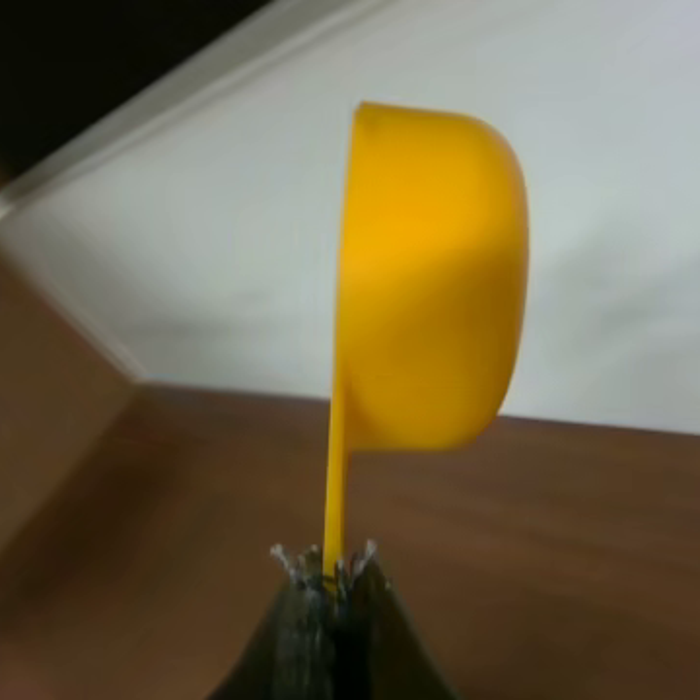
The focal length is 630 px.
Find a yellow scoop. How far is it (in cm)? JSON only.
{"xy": [436, 220], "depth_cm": 11.1}
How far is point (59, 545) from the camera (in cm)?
86.8
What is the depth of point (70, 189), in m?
0.721
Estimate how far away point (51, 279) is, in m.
0.976
